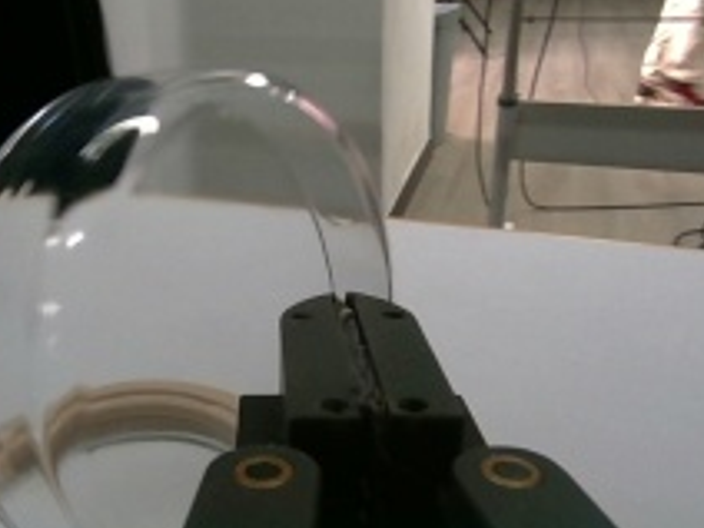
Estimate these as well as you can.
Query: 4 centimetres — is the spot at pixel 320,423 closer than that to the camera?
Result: no
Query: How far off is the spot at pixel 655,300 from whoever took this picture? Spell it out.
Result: forty centimetres
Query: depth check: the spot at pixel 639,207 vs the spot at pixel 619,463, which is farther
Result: the spot at pixel 639,207
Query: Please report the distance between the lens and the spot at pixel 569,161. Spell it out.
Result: one hundred seventy-one centimetres
